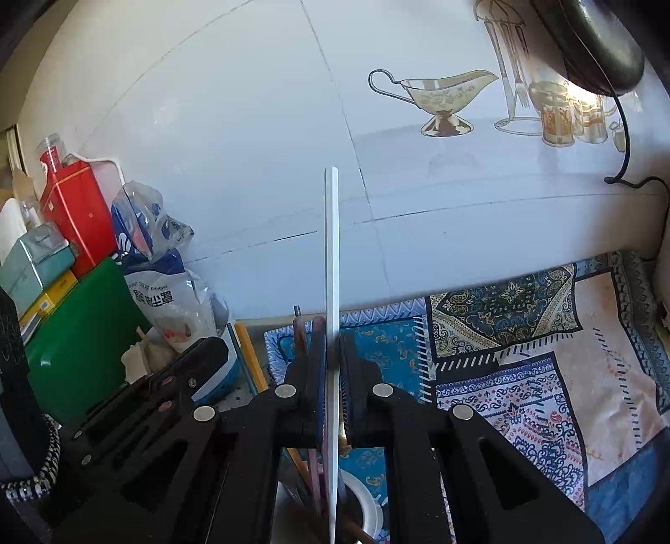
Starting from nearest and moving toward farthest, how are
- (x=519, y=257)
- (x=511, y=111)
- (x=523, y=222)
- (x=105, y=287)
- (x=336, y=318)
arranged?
(x=336, y=318)
(x=511, y=111)
(x=523, y=222)
(x=519, y=257)
(x=105, y=287)

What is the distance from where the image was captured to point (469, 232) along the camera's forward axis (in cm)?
26.5

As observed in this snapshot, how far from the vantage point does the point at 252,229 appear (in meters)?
0.314

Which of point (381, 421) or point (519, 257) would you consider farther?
point (519, 257)

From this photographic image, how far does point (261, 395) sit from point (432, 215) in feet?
0.840

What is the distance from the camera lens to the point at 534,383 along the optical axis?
0.701ft

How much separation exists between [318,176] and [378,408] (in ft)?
0.792

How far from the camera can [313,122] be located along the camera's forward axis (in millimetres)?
226

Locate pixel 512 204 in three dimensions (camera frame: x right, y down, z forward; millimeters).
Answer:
(211, -82, 232)

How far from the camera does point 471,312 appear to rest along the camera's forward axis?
0.310 metres

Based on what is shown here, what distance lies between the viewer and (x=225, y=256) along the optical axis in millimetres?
346

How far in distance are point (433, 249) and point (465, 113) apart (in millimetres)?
161

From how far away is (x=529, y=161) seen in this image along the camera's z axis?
0.647 feet

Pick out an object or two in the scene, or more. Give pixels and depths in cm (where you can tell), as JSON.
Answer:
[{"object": "white cup", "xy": [368, 506]}, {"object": "white chopstick", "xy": [331, 293], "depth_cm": 12.7}, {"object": "patterned cloth", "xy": [545, 376]}]

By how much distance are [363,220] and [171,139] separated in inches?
10.45

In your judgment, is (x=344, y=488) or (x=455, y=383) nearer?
(x=344, y=488)

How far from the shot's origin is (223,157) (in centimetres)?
26.1

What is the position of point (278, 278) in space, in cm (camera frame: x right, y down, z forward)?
(-6.8, 0.2, 35.3)
